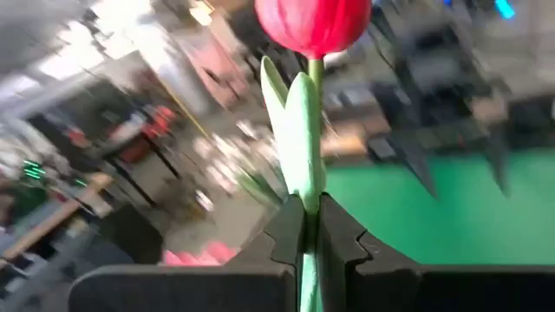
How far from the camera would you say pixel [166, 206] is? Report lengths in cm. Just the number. 328.8
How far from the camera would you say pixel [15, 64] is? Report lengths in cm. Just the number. 356.5
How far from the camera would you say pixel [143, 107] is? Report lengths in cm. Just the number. 315.0
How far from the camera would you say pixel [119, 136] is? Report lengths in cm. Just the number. 294.2
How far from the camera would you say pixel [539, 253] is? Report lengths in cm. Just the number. 45.1
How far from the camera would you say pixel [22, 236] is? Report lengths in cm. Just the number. 218.6
